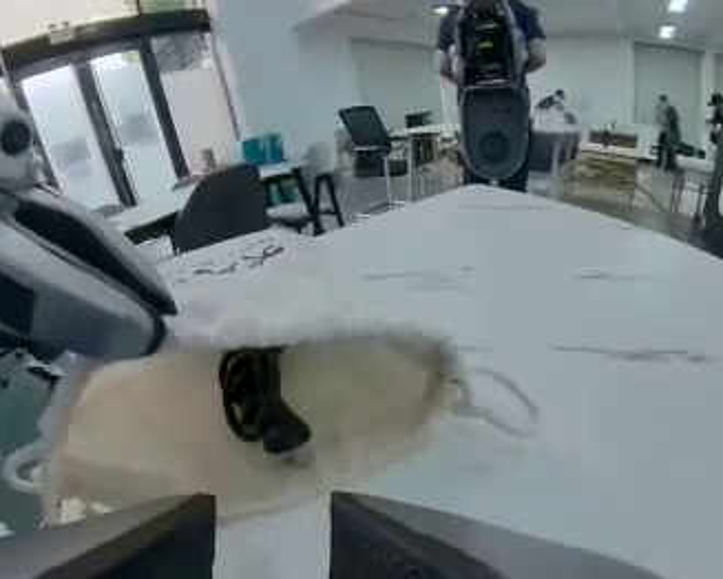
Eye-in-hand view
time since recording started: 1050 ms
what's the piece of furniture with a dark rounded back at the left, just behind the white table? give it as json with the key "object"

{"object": "chair"}

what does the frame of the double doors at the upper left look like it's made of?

dark metal

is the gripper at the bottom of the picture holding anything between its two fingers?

no, its two dark fingers are apart with nothing held between them.

Could you estimate how far pixel x=430, y=188 is from the camera? In feet, please. Leave out the unit.

11.4

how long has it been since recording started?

1050 ms

Camera-to-spot at x=262, y=396 range? In feet, please. Leave out the unit.

0.5

I need to know which of pixel x=191, y=36 and pixel x=124, y=47 is farther from the camera.

pixel x=191, y=36

Which has more distance from the camera: pixel x=286, y=118 or pixel x=36, y=80?

pixel x=286, y=118

